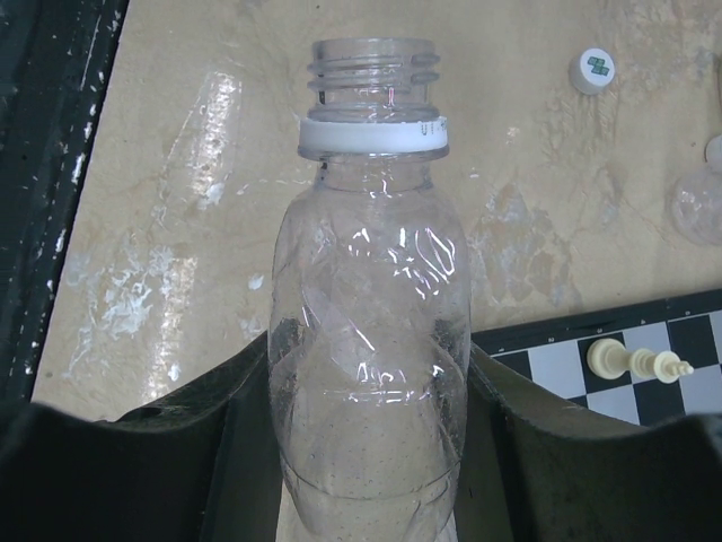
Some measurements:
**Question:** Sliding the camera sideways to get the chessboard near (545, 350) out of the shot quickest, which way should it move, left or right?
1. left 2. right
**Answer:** 1

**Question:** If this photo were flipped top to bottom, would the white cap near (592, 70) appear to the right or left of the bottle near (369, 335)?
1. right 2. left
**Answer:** 1

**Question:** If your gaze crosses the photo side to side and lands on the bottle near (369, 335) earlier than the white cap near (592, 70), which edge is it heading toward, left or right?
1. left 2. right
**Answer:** 2

